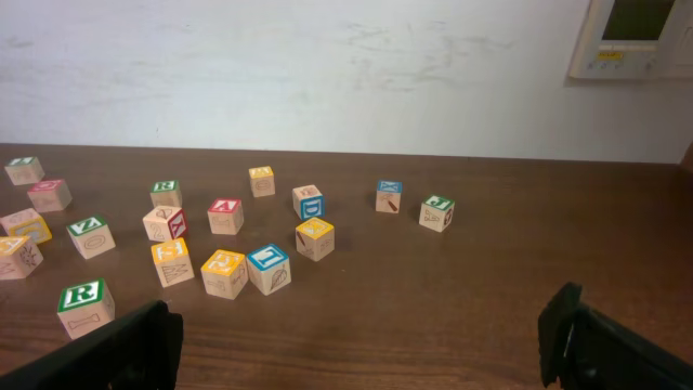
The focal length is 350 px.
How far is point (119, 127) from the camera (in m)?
0.629
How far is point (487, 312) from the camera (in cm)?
32.2
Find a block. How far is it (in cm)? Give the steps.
Pixel: (267, 260)
Edges: (260, 249), (279, 287)
Apparent size = √((279 - 260)² + (287 - 249)²) = 42 px
Actual size ≈ 4.1 cm
Depth = focal length × actual size / apparent size = 350 × 4.1 / 42 = 34.2 cm
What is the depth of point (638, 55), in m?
0.544
